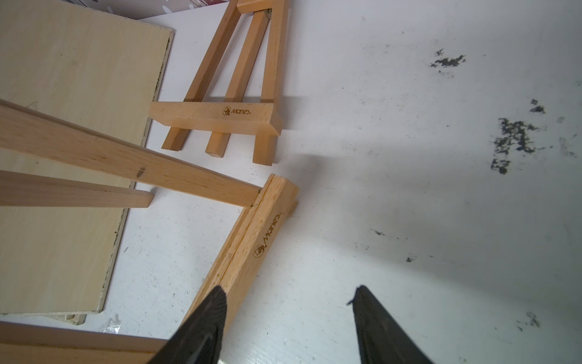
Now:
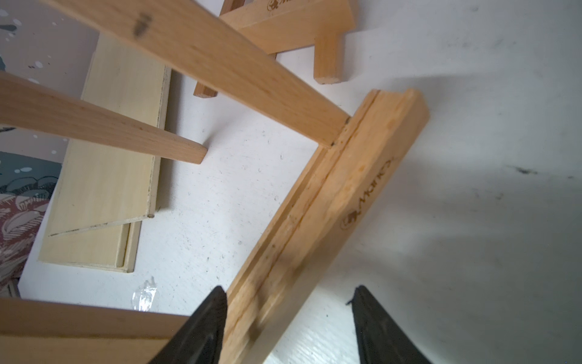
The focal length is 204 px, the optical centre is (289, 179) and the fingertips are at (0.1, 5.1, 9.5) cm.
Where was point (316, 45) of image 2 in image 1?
[255, 140]
